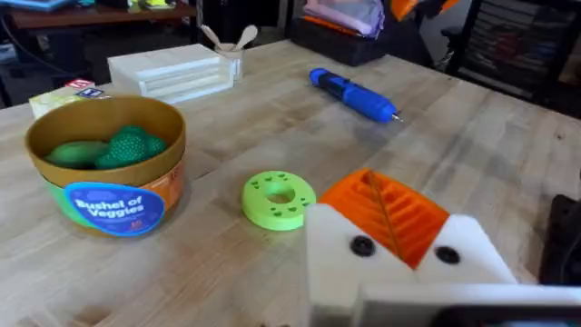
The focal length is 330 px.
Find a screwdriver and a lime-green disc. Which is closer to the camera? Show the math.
Screwdriver: pixel (369, 104), depth: about 60.1 cm
Lime-green disc: pixel (277, 192), depth: about 41.3 cm
Comparison: 41.3 < 60.1
Answer: lime-green disc
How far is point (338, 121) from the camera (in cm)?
60.1
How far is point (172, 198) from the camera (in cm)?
34.3
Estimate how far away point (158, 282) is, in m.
0.305
